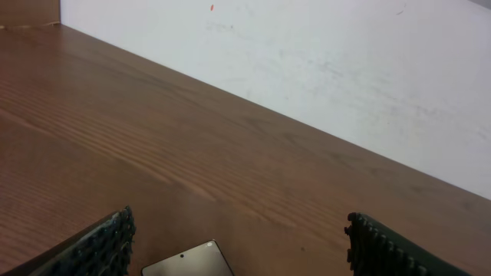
The gripper should point straight at the phone at x=200, y=261. How far must it move in each in-plane direction? Give it in mm.
Answer:
Jog 44 millimeters left and 137 millimeters down.
Is the gripper going to be short of the phone at x=200, y=261 even after moving 150 millimeters in the direction it points? (Y/N)
Answer:
N
